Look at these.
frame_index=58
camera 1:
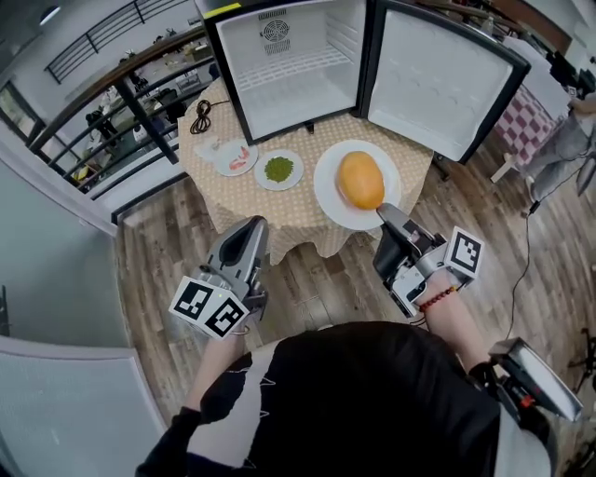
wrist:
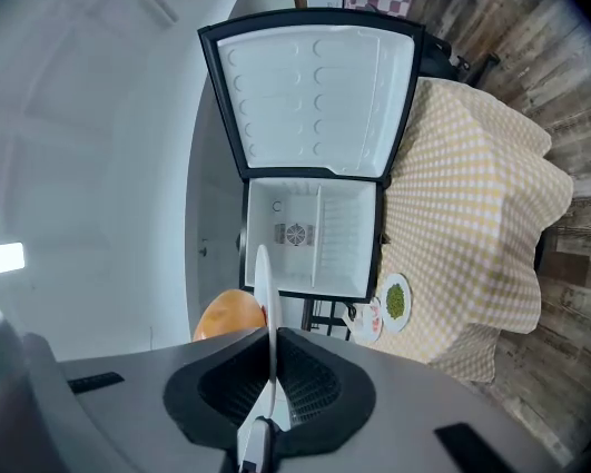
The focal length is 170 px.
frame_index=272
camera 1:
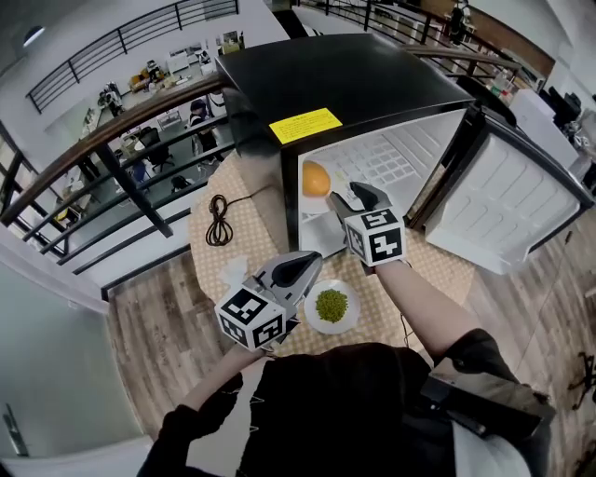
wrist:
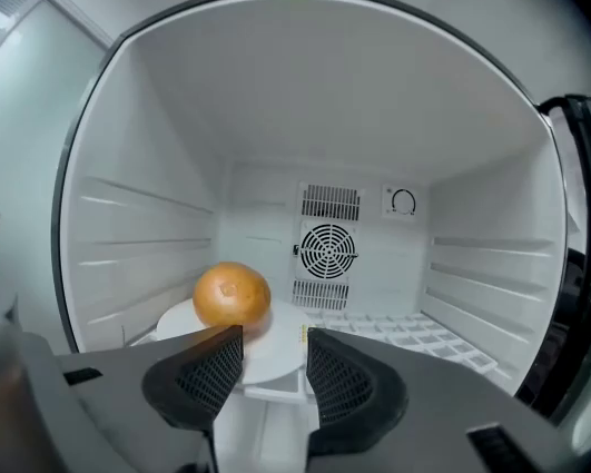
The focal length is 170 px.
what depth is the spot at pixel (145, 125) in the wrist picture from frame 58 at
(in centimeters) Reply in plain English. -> I'd estimate 140.3 cm.
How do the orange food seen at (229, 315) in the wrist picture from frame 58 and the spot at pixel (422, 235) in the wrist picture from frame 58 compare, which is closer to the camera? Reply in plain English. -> Going with the orange food seen at (229, 315) in the wrist picture from frame 58.
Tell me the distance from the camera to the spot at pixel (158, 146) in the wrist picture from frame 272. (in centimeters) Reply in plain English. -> About 10.7 cm from the camera.
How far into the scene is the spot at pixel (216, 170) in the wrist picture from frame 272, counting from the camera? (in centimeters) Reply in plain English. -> 22.5 cm, roughly.
